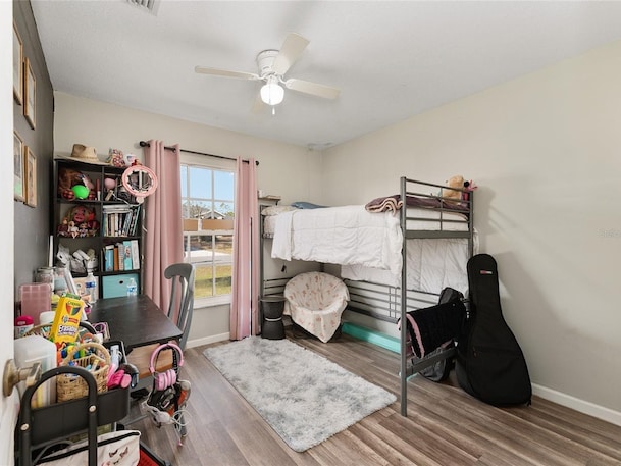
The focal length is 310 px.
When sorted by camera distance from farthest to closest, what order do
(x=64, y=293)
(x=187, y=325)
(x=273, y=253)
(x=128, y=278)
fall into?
(x=273, y=253)
(x=128, y=278)
(x=187, y=325)
(x=64, y=293)

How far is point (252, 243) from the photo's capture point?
363 cm

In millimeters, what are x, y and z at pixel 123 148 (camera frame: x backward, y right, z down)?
(-2953, -1791, -812)

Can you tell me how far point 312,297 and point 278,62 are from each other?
2789 millimetres

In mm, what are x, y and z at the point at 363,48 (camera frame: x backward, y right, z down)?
(-2019, 349, -1213)

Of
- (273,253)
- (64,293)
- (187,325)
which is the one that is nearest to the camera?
(64,293)

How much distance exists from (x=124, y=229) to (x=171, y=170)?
76 centimetres

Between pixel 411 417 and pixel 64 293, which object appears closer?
pixel 64 293

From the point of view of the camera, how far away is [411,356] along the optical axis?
89.6 inches

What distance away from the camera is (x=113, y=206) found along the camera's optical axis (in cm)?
270

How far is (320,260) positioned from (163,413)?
5.78 feet

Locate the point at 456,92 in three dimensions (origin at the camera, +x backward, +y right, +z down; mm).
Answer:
(-2650, 1259, -1215)

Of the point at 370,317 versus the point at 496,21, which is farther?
the point at 370,317

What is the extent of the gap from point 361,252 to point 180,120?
2374mm

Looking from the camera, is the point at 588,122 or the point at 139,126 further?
the point at 139,126

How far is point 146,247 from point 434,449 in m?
2.78

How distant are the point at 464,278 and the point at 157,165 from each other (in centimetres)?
305

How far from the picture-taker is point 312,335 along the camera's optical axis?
361cm

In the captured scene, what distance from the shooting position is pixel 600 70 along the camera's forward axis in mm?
2038

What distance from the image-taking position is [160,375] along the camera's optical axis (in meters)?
1.57

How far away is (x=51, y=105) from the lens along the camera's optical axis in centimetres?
246

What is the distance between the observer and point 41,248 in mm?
2044

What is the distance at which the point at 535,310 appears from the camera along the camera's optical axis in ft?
7.69
